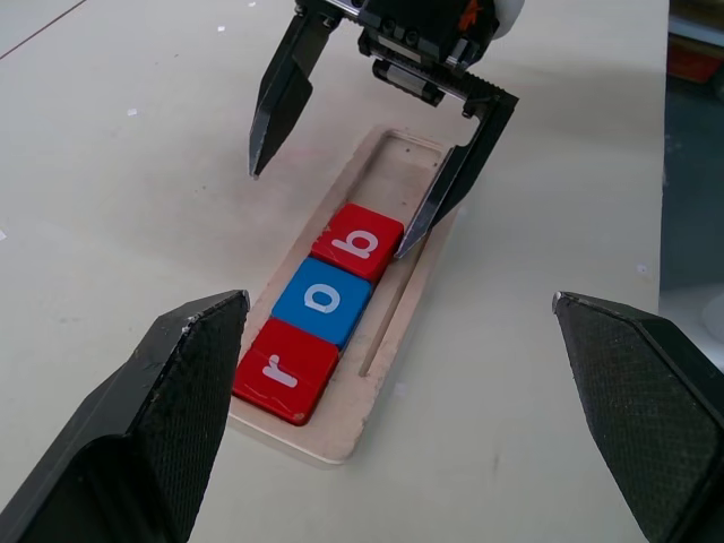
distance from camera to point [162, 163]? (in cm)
22.1 cm.
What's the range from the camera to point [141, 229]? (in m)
0.200 m.
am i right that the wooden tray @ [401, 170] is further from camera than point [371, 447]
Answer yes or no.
Yes.
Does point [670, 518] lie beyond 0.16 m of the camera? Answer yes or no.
No.
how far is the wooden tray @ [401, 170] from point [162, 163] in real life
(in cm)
11.9 cm.
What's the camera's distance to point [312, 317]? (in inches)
6.6 in.
